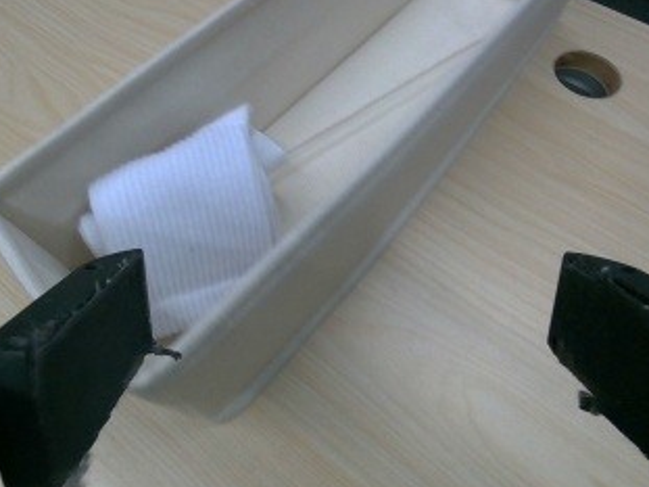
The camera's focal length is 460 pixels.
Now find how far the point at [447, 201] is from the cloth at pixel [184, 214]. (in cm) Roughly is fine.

17 centimetres

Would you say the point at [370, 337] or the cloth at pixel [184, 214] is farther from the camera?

the point at [370, 337]

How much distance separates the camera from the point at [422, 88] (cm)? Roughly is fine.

31 centimetres

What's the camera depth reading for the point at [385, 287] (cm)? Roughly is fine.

26 centimetres

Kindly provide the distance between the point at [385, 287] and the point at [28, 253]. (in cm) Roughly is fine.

17 centimetres

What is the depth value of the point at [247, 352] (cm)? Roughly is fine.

18 centimetres

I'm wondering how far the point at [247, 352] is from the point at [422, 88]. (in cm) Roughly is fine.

22 centimetres

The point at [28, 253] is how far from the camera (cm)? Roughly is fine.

15 centimetres

